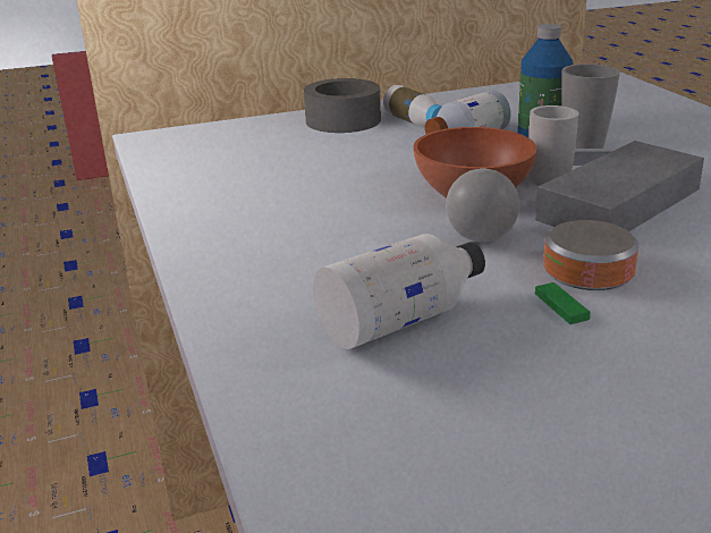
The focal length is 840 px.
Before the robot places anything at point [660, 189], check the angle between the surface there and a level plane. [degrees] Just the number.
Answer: 89
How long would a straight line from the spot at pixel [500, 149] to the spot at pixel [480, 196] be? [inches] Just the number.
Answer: 8
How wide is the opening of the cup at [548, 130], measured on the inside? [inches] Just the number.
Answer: 2
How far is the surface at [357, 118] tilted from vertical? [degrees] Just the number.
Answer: 0
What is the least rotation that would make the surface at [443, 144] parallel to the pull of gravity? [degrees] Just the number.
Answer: 18
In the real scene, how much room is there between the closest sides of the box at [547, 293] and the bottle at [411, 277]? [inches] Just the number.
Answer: 2
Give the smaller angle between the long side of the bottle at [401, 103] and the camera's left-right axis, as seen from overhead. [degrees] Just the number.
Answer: 57
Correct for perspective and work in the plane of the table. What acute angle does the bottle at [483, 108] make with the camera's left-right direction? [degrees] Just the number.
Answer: 40
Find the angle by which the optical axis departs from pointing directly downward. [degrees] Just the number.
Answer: 62
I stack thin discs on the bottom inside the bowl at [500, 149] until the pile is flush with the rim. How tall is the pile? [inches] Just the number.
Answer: 2
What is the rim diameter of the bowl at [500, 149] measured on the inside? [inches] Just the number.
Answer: 5
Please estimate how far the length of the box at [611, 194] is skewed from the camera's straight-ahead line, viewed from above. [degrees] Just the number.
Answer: 48
